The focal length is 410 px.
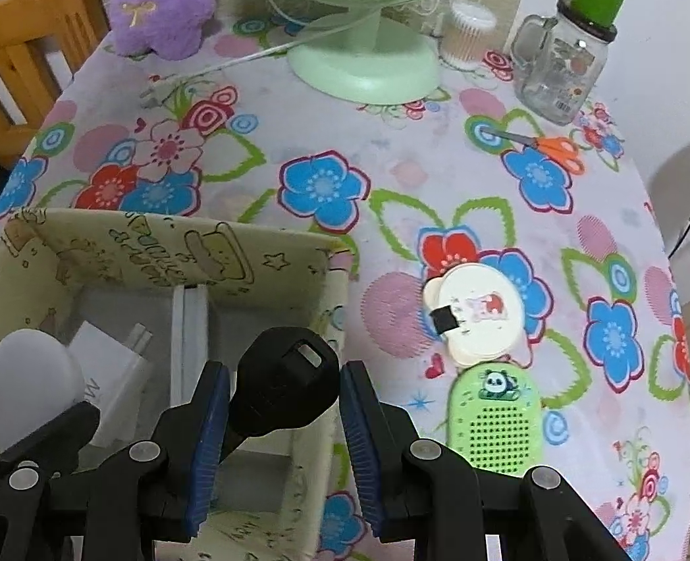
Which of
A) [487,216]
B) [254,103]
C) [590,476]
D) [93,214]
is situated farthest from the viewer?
[254,103]

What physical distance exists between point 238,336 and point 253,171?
14.6 cm

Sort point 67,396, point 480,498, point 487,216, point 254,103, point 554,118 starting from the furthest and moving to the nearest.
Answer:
point 554,118, point 254,103, point 487,216, point 67,396, point 480,498

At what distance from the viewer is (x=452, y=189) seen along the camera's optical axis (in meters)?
0.342

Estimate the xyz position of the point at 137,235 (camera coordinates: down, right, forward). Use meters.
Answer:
(-0.023, -0.107, 0.190)

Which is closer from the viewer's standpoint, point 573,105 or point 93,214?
point 93,214

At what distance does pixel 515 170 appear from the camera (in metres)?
0.364

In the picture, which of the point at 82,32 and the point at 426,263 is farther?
the point at 82,32

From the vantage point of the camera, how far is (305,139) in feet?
1.145

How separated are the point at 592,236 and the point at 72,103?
57.0cm

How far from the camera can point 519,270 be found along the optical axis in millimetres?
313

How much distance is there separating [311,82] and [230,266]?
264 mm

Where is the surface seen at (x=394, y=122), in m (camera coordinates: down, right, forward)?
(-0.152, 0.051, 0.372)

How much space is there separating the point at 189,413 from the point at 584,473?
0.972ft

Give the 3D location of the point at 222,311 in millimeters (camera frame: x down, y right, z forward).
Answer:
(20, -80, 257)

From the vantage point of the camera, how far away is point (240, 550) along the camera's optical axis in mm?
132

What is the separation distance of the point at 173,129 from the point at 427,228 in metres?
0.246

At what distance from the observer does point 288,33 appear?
42.9 centimetres

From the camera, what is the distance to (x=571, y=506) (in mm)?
61

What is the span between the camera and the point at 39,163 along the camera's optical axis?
31.0cm

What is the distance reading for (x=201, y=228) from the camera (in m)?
0.188

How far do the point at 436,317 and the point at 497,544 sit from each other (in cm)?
16.1

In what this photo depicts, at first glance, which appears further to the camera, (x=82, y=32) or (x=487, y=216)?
(x=82, y=32)
